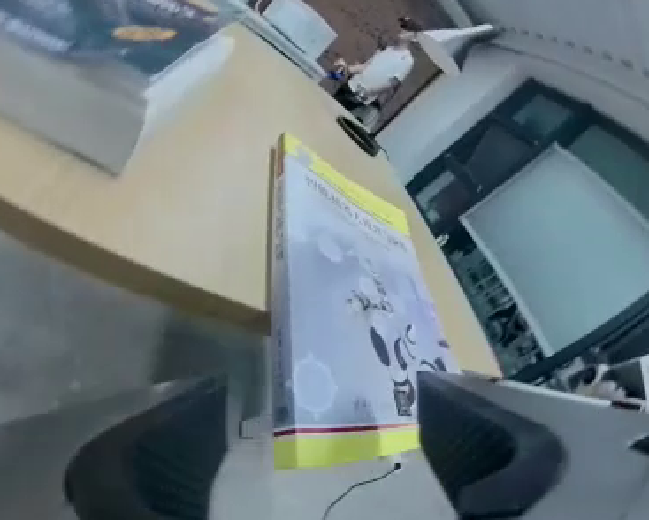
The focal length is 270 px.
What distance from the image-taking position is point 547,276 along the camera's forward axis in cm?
175.4

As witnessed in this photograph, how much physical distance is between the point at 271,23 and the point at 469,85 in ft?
8.429

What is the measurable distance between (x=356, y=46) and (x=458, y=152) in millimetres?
1956

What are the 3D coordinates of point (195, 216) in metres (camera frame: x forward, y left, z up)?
(0.129, 0.067, 0.022)

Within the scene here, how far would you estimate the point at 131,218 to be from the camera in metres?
0.100

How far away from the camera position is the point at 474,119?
105.90 inches

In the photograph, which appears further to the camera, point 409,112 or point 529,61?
point 409,112

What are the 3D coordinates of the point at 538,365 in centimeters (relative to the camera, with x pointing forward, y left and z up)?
(150.3, -147.9, -75.3)

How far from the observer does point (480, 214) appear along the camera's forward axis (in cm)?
241.5

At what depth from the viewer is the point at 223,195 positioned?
0.155 meters

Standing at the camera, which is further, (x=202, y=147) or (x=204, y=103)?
(x=204, y=103)

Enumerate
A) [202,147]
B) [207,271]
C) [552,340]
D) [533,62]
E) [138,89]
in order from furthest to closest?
[533,62]
[552,340]
[202,147]
[207,271]
[138,89]

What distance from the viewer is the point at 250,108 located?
0.895 ft

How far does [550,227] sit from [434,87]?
2.617 metres

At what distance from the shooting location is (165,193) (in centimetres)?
12.2

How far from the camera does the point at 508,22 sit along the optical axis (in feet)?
6.995

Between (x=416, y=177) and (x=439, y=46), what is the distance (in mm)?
2960
